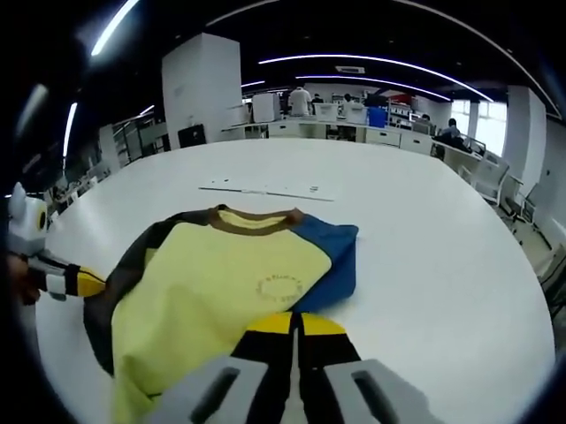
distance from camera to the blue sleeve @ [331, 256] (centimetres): 15.3
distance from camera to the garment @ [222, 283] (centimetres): 13.0
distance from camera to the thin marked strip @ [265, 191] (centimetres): 33.6
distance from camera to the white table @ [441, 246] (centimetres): 18.8
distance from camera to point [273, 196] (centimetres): 31.8
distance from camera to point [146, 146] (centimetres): 380.8
